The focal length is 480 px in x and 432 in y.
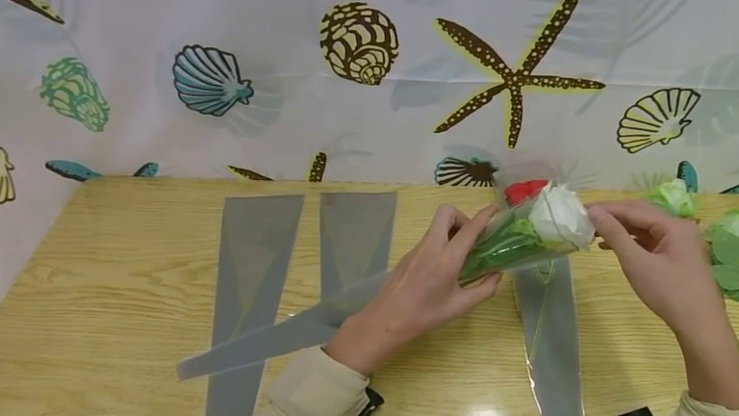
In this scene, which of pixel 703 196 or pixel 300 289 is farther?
pixel 703 196

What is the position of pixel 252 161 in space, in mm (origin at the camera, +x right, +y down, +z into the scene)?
(-158, -69, 699)

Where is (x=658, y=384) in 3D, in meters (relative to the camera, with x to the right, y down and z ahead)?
(0.306, 0.208, 0.465)

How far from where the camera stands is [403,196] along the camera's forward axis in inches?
27.53

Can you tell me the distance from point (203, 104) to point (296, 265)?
23.4 cm

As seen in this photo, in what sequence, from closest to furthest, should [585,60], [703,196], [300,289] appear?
[585,60] → [300,289] → [703,196]

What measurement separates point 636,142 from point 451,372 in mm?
401

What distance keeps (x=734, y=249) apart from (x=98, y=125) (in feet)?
2.653

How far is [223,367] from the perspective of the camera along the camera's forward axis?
0.527 metres

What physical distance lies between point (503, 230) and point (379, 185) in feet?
0.893

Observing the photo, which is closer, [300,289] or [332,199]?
[300,289]

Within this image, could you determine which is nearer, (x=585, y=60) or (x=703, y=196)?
(x=585, y=60)

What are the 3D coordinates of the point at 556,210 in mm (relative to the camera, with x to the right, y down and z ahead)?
(164, 2, 410)

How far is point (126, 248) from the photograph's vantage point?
2.116 feet

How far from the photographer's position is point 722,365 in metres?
0.306

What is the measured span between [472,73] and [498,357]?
35.2cm

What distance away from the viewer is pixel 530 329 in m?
0.510

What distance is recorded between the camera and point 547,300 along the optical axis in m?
0.523

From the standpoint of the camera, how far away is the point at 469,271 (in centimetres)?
47.5

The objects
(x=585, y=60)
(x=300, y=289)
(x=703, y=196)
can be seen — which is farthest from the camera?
(x=703, y=196)

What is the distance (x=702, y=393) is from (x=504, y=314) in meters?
0.236

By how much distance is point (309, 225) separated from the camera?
65.9 centimetres

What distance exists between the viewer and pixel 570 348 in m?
0.487
